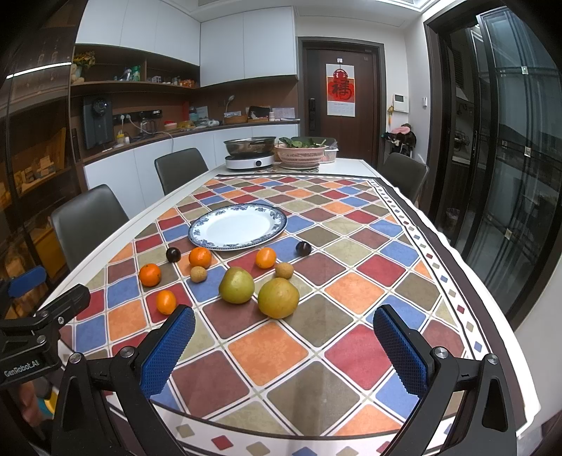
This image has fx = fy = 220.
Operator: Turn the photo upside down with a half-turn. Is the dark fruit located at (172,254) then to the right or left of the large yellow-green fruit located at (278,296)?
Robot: right
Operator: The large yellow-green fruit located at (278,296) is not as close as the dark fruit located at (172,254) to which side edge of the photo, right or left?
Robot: left
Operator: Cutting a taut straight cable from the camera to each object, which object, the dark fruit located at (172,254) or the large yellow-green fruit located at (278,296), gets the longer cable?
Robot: the dark fruit
